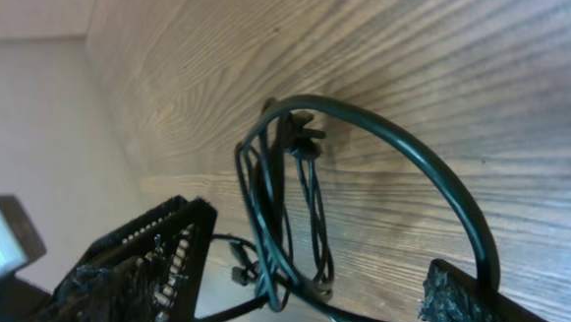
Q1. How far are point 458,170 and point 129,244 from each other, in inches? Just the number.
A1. 7.5

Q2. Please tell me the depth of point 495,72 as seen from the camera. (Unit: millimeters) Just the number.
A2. 159

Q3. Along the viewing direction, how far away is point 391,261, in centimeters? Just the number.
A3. 25.9

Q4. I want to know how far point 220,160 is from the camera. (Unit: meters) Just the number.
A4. 0.439

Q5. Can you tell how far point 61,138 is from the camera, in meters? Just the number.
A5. 0.837

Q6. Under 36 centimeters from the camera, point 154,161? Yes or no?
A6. no

